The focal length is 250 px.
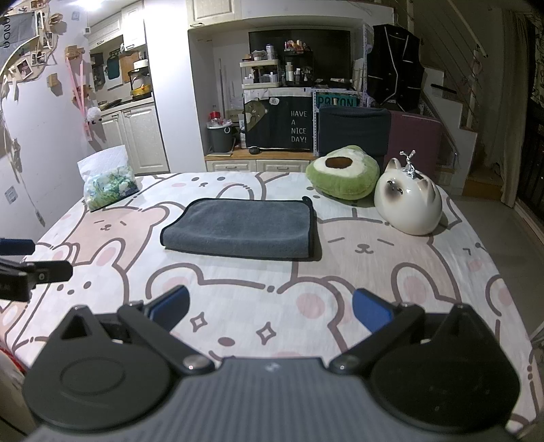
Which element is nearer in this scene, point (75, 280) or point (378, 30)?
point (75, 280)

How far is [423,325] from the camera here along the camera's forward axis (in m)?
0.08

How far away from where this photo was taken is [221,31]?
71.20 inches

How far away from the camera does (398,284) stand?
14.71 inches

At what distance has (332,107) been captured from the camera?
1.11 m

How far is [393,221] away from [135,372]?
527mm

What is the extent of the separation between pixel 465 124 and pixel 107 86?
397.2cm

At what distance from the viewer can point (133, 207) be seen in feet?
2.04

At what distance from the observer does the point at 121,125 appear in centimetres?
214.8

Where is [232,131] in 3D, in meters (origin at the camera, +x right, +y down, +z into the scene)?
(-0.375, -0.944, 2.242)

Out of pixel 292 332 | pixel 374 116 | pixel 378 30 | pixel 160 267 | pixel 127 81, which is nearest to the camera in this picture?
pixel 292 332

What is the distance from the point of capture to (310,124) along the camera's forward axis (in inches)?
79.35

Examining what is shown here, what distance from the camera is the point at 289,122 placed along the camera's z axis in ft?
6.72

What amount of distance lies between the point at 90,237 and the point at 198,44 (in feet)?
6.88

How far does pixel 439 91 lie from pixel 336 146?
1.30 metres

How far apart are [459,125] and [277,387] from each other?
2.48m

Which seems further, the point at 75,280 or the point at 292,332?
the point at 75,280

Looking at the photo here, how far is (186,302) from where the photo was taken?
12.2 centimetres

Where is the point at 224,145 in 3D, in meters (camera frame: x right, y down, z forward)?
(-0.440, -0.811, 2.254)

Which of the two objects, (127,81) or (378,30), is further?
(127,81)

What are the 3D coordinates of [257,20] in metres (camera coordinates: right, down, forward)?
(-0.118, -1.708, 1.514)

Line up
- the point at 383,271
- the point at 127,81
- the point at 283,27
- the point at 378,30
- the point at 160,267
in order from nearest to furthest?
the point at 383,271, the point at 160,267, the point at 378,30, the point at 283,27, the point at 127,81

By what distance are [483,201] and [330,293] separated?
264.7 centimetres
